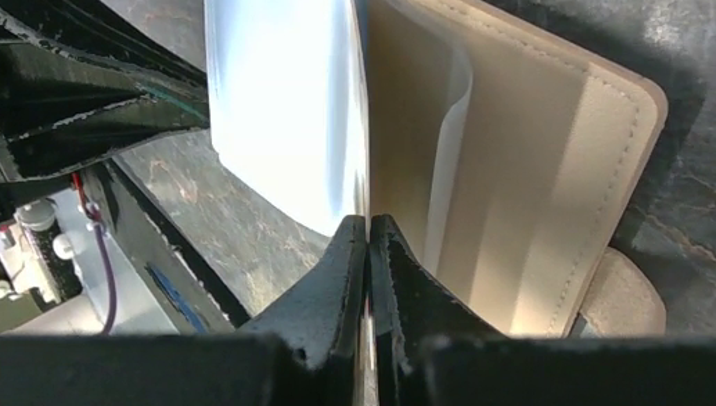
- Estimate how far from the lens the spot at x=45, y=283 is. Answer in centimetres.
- 150.0 cm.
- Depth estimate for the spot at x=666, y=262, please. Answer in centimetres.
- 11.5 cm.
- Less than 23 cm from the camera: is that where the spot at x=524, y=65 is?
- Yes.
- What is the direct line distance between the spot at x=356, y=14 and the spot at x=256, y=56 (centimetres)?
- 5.3 cm.
